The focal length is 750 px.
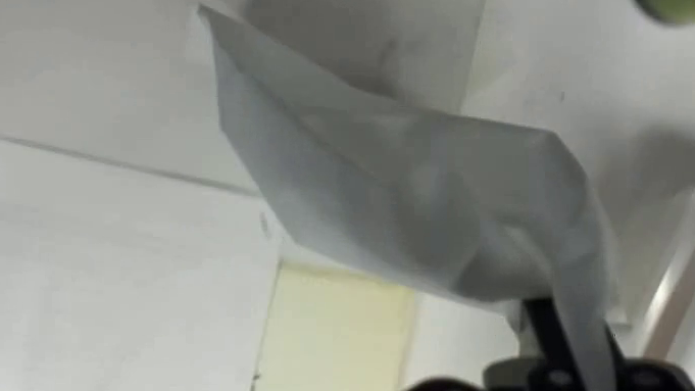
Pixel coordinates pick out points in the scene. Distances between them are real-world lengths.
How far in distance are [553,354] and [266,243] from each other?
196 mm

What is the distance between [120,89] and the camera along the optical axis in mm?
310

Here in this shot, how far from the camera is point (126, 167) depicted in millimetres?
313

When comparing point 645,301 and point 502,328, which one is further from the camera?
point 502,328

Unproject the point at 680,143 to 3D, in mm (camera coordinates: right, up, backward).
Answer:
(160, 25, -350)

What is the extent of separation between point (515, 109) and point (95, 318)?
20.4cm

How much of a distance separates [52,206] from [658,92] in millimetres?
272

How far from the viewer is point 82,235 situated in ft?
1.036

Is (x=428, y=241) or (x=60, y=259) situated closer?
(x=428, y=241)

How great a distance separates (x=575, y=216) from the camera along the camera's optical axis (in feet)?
0.507

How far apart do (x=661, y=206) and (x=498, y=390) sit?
0.256 m

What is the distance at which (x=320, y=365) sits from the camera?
0.324 m

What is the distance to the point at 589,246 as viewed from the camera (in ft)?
0.498

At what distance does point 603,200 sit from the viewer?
0.349 m

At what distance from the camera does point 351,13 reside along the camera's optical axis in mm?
307

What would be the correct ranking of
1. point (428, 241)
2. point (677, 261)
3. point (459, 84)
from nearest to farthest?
point (428, 241) → point (677, 261) → point (459, 84)

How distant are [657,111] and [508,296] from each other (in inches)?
9.06

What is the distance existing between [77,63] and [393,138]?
0.183 metres

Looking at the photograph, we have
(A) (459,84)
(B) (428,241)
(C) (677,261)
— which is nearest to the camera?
(B) (428,241)

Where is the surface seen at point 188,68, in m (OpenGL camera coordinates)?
(-0.062, 0.049, -0.310)

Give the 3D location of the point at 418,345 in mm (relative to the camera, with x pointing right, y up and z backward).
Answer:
(33, -70, -344)

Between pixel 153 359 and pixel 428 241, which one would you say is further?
pixel 153 359

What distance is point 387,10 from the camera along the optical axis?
1.008ft
